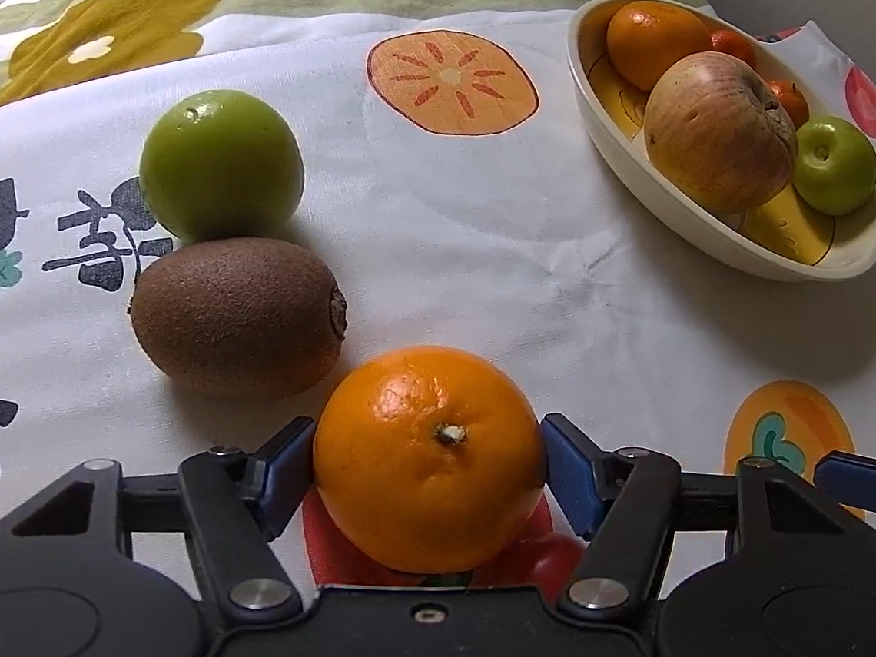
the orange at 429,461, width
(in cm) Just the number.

5

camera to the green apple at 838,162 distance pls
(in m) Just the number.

0.24

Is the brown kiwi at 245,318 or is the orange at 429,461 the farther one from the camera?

brown kiwi

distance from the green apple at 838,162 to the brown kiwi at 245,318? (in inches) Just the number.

11

